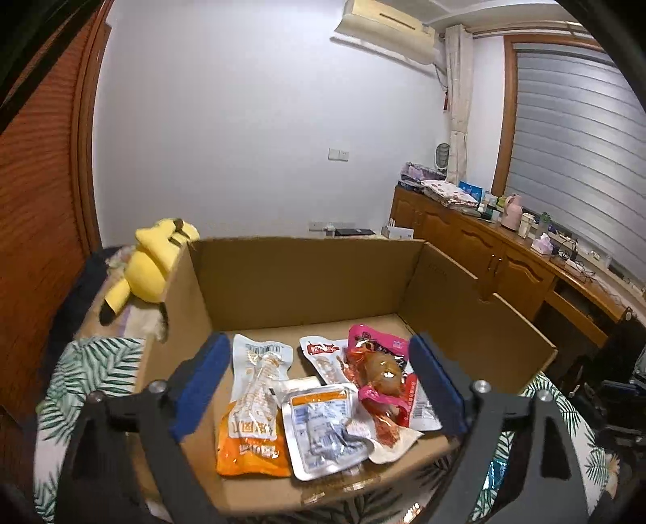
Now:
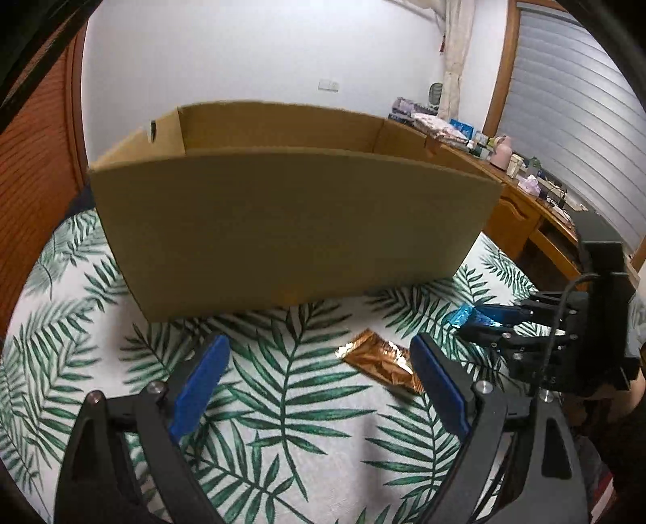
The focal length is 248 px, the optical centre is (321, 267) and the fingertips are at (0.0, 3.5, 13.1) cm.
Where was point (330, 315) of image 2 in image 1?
[383, 499]
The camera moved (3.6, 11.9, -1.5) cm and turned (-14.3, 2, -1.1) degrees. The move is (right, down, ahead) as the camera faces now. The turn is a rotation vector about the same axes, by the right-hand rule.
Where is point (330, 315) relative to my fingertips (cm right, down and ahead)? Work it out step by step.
Same point in image 1: (383, 499)
Lens distortion: too large to triangulate
Estimated depth ≈ 19.5 cm
Right of the camera = (x - centre x) · depth / focal length = (330 - 321) · 19.5 / 248 = 0.7 cm
Down from the camera = (y - centre y) · depth / focal length = (315 - 267) · 19.5 / 248 = 3.8 cm
From the fingertips = (right, down, depth) - fingertips = (0.7, 3.8, 19.5) - (0.0, 3.5, 13.1) = (0.7, 0.3, 6.4) cm
Between the fingers? no
